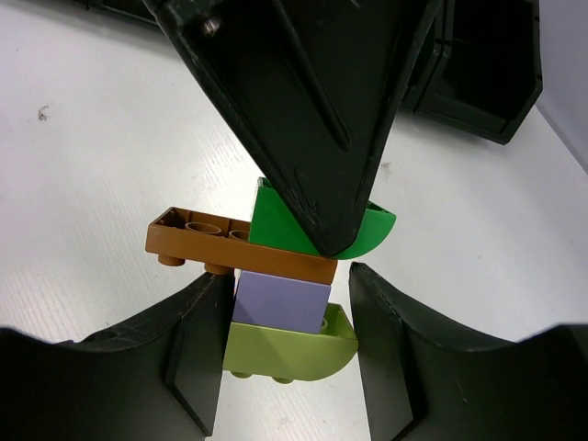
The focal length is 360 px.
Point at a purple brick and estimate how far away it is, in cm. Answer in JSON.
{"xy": [270, 300], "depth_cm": 12.5}
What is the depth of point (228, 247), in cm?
11.9
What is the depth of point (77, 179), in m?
0.335
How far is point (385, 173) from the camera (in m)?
0.404
